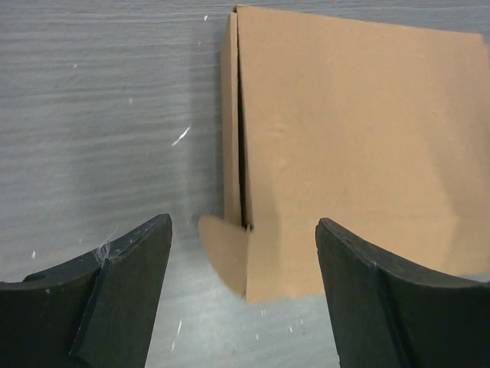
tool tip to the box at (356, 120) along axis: 12.0 centimetres
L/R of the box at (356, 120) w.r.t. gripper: right
